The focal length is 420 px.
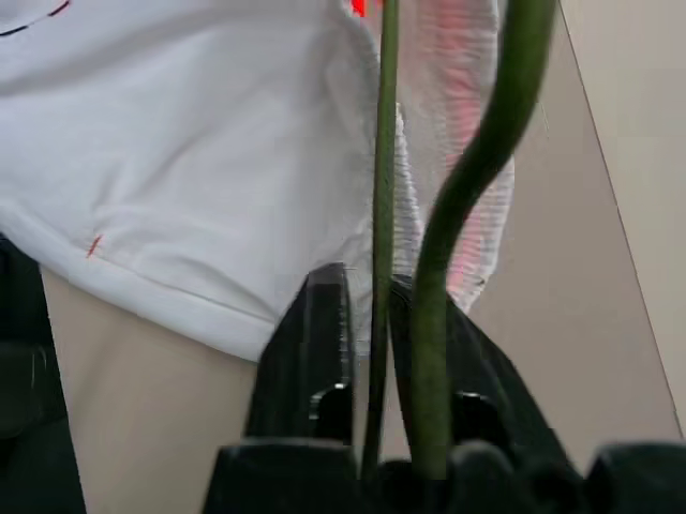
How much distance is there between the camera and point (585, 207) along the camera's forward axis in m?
0.338

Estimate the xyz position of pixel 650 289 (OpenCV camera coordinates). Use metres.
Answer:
(0.262, 0.028, 0.352)

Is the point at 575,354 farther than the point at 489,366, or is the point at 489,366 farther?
the point at 575,354

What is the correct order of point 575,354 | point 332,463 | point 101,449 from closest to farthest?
point 332,463, point 101,449, point 575,354

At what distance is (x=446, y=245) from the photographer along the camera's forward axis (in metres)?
0.066

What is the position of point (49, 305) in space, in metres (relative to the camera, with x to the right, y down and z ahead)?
(-0.135, 0.023, 0.196)

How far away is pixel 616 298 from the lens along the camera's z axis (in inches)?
12.97

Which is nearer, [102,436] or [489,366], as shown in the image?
[489,366]

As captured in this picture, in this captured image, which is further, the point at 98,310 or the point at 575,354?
the point at 575,354

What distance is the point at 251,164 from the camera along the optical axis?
24.6cm

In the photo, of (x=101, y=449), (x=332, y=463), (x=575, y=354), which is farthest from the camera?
(x=575, y=354)

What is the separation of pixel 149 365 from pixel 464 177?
189 mm

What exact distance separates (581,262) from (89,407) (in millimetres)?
333

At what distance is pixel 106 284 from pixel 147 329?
1.16 inches

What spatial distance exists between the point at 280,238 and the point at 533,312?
0.581ft

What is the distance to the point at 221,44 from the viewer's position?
0.251 metres

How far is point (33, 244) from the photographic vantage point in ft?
0.651

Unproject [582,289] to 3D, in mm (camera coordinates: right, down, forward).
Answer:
(182, 25, 314)

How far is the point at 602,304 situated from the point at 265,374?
1.095ft

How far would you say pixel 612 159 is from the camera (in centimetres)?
36.7

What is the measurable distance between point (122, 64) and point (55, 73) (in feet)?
0.106

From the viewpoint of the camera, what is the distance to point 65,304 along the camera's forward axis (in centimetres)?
19.8

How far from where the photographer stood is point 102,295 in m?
0.203
